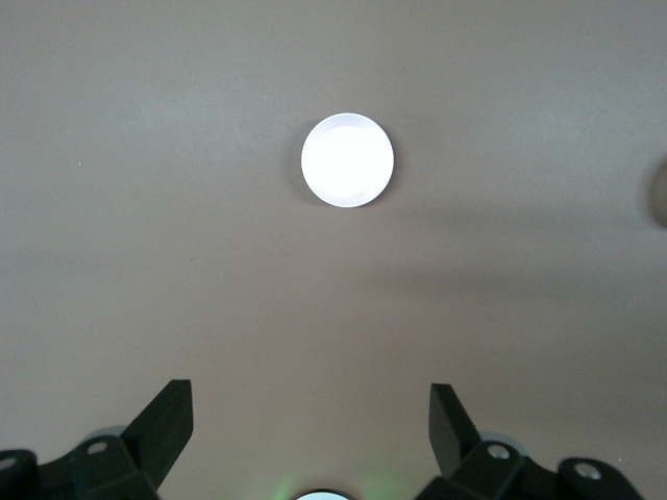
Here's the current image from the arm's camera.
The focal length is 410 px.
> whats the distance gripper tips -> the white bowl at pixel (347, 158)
Distance is 44.4 cm.
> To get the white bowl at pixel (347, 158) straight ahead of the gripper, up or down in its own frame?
Shift up.
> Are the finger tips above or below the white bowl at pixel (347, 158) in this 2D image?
In the 2D image, the finger tips are below the white bowl at pixel (347, 158).
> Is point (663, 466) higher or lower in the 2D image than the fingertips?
In the 2D image, point (663, 466) appears lower than the fingertips.
